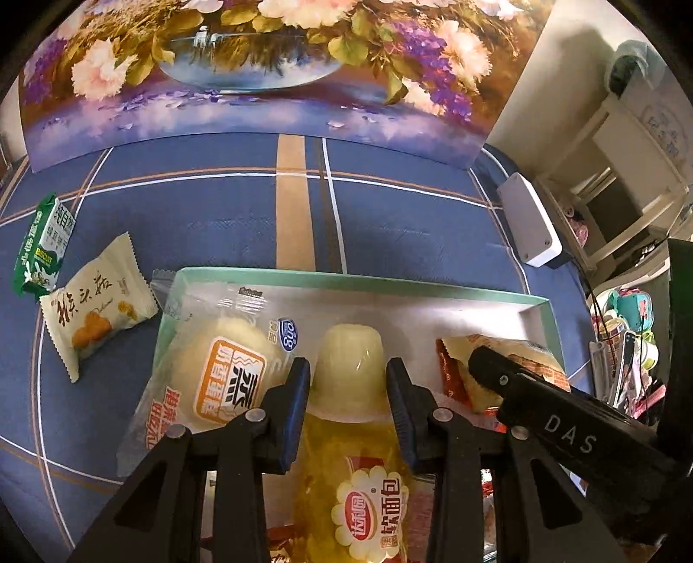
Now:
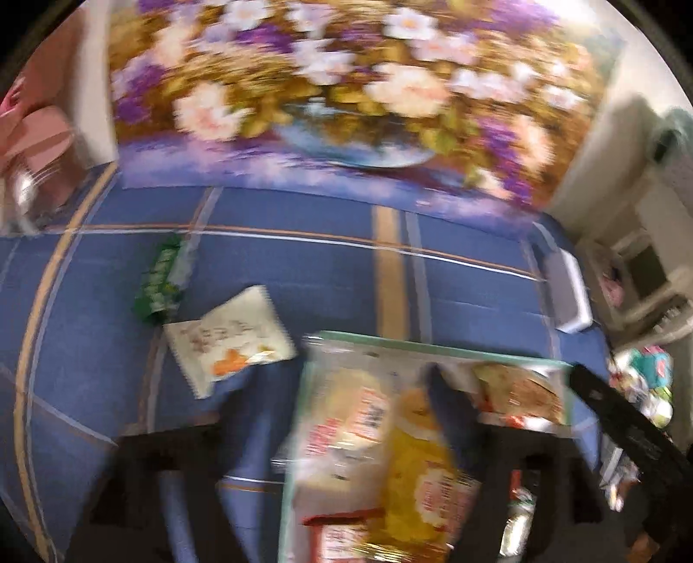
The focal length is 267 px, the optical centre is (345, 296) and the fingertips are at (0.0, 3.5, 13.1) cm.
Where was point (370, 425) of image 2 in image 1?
[233, 400]
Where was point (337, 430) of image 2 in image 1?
[177, 411]
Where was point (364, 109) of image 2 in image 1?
[256, 27]
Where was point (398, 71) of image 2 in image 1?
out of view
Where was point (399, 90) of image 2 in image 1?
[296, 2]
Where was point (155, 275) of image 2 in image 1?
[28, 240]
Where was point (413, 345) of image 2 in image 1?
[313, 276]
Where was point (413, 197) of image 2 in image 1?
[324, 119]
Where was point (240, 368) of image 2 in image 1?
[104, 336]
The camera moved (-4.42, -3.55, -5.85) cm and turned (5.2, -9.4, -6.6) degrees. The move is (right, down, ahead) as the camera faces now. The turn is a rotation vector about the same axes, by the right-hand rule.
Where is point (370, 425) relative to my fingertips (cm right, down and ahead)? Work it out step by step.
Match in image 1: (233, 400)
Lens distortion: too large to triangulate
Depth ≈ 13.8 cm
Right of the camera ≈ 1.4 cm
Down from the camera ≈ 7.3 cm
Offset = (right, down, depth) - fingertips = (1.4, 7.3, 13.8) - (0.0, 3.5, 13.1) = (1.4, 3.8, 0.7) cm
Between the fingers? no
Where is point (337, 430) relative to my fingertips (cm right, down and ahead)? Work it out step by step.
Match in image 1: (177, 411)
Lens distortion: too large to triangulate
Depth ≈ 13.6 cm
Right of the camera ≈ -0.5 cm
Down from the camera ≈ 7.5 cm
Offset = (right, down, depth) - fingertips = (-0.5, 7.5, 13.6) - (0.0, 3.5, 13.1) = (-0.5, 4.0, 0.5) cm
Between the fingers? no
